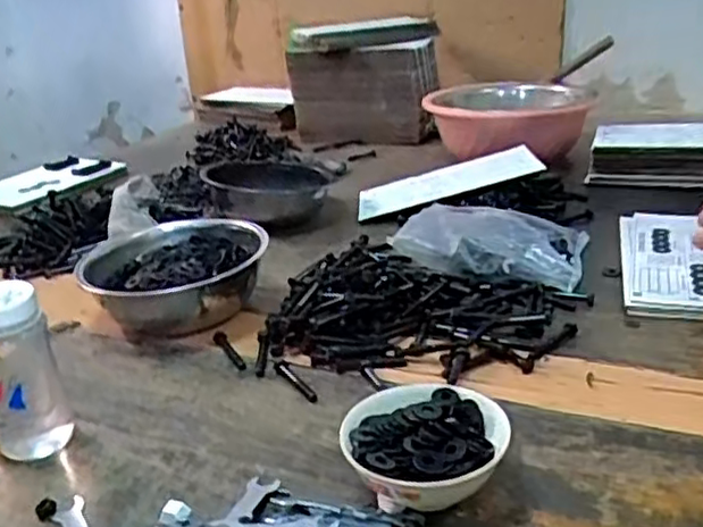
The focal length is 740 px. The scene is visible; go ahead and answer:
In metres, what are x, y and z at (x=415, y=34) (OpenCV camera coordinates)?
(0.172, -0.619, 1.992)

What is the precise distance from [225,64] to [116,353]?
185.3cm

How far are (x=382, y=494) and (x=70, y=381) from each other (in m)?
0.443

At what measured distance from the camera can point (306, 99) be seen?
204.8 cm

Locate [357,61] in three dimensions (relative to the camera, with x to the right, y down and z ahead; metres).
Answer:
(0.014, -0.509, 1.861)

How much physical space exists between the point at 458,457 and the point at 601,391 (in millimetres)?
241

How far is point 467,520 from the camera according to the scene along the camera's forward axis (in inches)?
23.68

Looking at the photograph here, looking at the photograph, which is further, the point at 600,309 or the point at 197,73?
the point at 197,73

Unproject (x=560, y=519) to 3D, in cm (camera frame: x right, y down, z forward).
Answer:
(16.8, 20.6, 59.3)

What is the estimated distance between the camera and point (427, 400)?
2.179ft

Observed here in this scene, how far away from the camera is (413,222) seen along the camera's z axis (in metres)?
1.122

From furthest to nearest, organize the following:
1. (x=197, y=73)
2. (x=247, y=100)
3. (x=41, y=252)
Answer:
(x=197, y=73)
(x=247, y=100)
(x=41, y=252)

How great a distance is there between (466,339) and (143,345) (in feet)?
1.338

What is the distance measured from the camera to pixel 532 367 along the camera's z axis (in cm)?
81.9

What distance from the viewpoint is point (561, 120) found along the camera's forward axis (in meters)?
1.509

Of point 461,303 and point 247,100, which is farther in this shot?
point 247,100

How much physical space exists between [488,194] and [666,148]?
1.326 feet

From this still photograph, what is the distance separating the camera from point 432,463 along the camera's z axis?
59.5cm

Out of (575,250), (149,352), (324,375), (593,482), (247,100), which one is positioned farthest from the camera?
(247,100)

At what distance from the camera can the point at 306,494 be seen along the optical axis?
25.30 inches

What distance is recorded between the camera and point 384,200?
142.1cm

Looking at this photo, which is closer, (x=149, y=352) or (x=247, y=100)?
(x=149, y=352)

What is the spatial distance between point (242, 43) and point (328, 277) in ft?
5.725
